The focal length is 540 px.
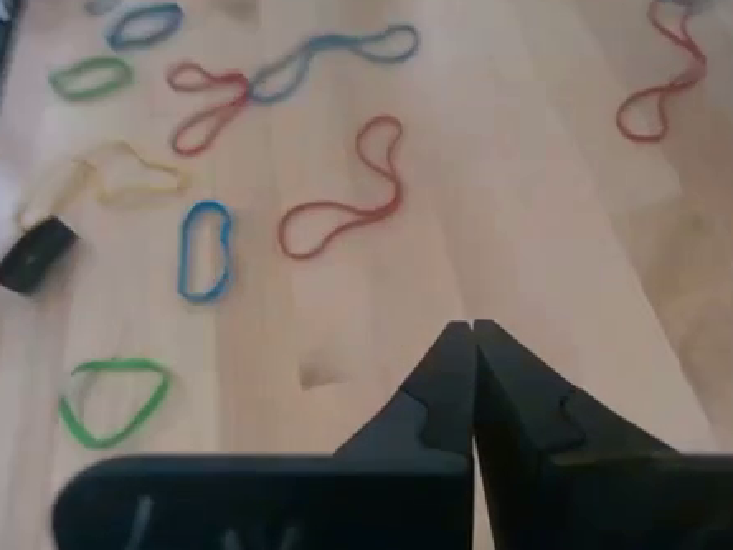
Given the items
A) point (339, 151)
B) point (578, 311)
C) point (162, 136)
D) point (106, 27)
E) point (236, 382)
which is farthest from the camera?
point (106, 27)

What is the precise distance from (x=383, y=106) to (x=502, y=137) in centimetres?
8.8

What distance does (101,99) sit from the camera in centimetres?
44.5

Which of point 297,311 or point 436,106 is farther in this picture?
point 436,106

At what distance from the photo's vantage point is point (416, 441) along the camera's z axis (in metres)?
0.06

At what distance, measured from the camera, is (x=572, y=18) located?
37.4 cm

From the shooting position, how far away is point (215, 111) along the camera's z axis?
409mm

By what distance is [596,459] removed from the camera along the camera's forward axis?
5.5cm

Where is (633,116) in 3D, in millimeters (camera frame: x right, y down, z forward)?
(168, -100, 323)

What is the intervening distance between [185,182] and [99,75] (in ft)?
0.54

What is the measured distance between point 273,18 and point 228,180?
168 mm

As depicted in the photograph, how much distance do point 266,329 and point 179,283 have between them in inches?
2.75

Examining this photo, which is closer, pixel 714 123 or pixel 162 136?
pixel 714 123

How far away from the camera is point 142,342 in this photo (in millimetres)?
325

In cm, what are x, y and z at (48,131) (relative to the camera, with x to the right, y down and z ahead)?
(-24.9, -11.4, 44.1)

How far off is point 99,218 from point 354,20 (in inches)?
9.52

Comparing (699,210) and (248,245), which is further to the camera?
(248,245)

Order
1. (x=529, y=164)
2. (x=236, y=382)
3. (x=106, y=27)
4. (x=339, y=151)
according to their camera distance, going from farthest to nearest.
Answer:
(x=106, y=27), (x=339, y=151), (x=529, y=164), (x=236, y=382)

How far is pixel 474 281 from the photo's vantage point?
0.29 m

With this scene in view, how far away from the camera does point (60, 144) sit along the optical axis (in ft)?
1.41

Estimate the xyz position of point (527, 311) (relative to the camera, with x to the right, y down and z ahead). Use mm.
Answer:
(86, 19, 279)

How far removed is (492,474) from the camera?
8.4cm

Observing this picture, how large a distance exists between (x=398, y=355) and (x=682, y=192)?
18.6 cm
